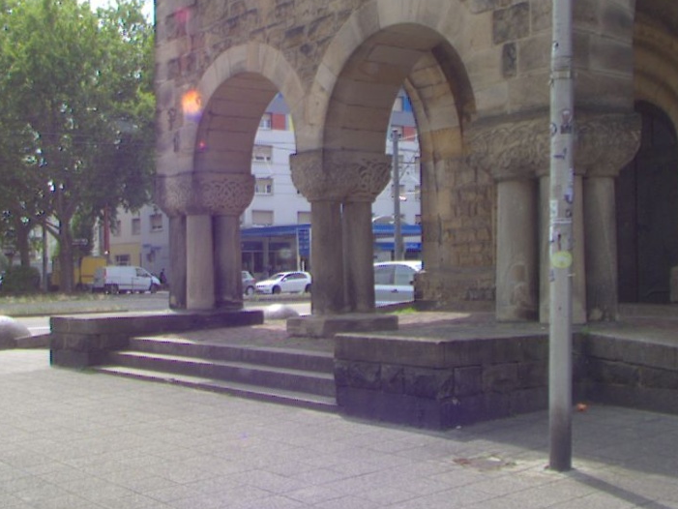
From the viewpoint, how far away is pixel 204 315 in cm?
1294

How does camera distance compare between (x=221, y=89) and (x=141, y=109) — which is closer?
(x=221, y=89)

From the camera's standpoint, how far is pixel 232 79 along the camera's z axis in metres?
12.4

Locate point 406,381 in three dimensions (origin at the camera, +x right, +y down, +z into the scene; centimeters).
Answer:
(50, 96, 758)

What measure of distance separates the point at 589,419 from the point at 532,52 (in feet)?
10.3

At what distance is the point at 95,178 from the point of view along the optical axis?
57190 millimetres

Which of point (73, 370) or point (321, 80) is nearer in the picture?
point (321, 80)

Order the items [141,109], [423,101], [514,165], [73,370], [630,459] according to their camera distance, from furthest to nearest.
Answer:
[141,109], [423,101], [73,370], [514,165], [630,459]

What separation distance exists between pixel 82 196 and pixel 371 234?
162 feet

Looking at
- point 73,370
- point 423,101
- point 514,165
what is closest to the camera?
point 514,165

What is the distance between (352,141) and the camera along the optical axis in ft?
36.8

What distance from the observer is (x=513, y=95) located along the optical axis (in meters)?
8.93

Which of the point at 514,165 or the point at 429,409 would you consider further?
the point at 514,165

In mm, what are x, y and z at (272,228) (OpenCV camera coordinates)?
(-5731, -2037, 78449)

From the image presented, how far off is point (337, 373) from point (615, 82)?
3.55m

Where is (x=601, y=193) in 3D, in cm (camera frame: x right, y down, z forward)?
(232, -53, 899)

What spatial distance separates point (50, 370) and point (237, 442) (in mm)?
5680

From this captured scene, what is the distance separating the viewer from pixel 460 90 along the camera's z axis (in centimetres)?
1650

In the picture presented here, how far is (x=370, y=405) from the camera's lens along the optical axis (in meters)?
7.82

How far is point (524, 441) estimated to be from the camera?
23.1 ft

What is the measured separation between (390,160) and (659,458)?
5.78 m

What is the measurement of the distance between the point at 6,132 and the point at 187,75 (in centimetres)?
5804

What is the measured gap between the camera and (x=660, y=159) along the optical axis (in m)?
14.9
